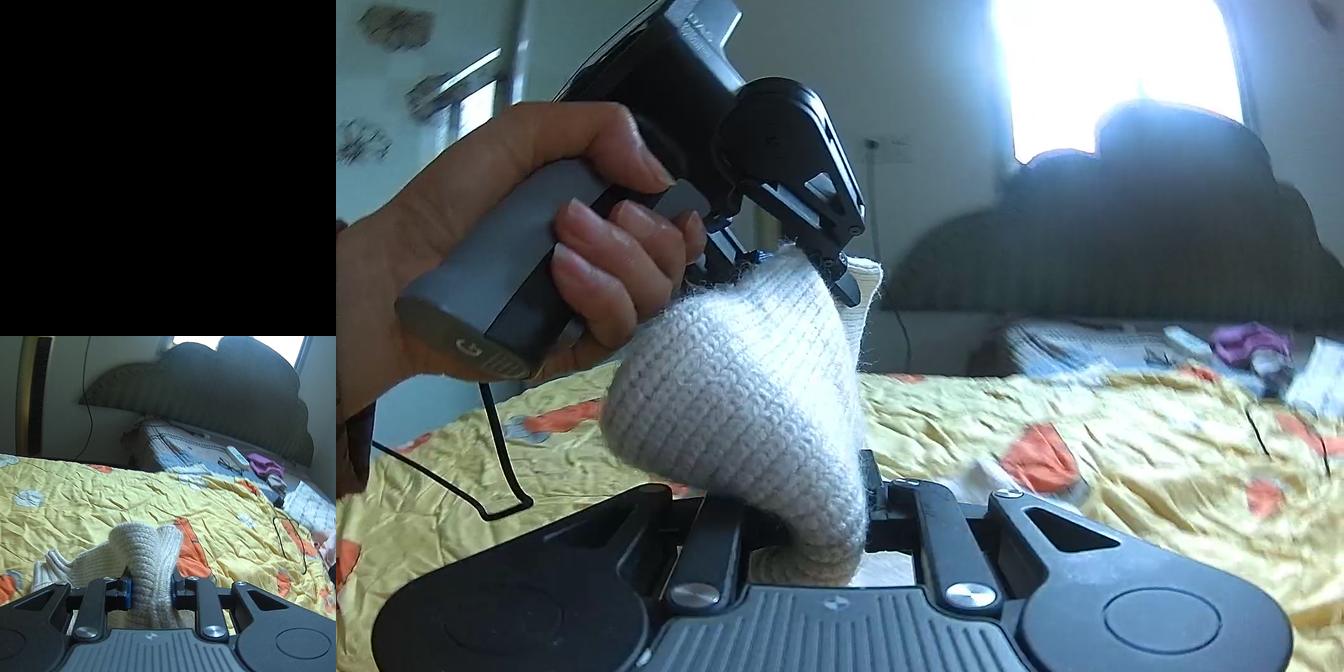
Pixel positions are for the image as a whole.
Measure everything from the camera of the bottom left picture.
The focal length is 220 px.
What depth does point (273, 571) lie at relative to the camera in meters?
0.471

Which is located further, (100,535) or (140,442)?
(140,442)

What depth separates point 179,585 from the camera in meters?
0.102

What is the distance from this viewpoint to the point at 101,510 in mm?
461

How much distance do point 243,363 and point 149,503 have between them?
1.271 metres

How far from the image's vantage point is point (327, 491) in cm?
176.7

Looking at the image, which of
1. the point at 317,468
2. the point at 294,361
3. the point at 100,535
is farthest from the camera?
the point at 317,468

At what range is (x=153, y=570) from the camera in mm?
113

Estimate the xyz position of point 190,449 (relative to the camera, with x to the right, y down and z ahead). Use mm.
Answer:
(105, -254, 1005)

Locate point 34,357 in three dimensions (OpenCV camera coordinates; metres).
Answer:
(-0.481, -0.561, 0.564)

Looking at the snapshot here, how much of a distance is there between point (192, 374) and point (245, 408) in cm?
47.1

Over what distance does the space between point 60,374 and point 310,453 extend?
2.252 metres

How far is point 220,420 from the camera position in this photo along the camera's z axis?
4.729 feet

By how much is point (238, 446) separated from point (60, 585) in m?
1.547

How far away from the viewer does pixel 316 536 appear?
2.474 ft

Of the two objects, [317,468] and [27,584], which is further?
[317,468]

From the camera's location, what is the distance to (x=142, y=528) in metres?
0.132
